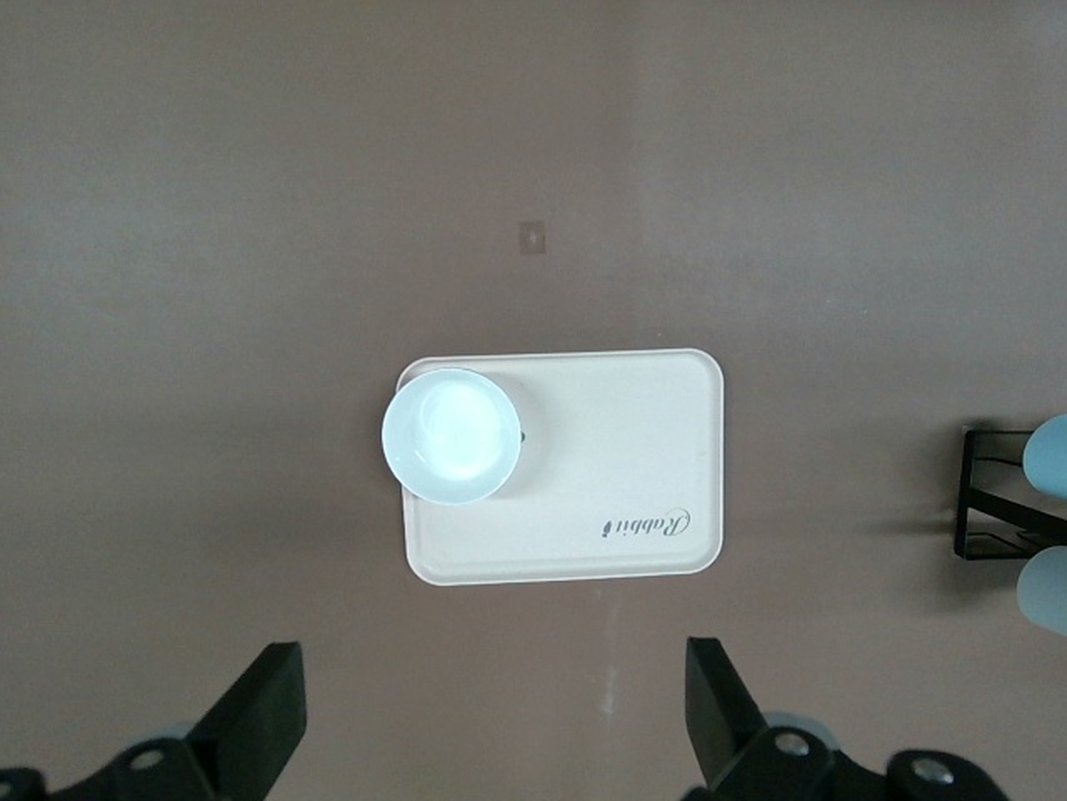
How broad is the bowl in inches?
Looks like 4.8 in.
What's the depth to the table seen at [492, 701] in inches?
Its depth is about 25.6 in.
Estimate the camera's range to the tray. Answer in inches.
It's 24.5 in away.
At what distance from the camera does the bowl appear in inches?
Somewhere near 23.3 in.
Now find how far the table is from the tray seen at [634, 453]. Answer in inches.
11.4 in or so.
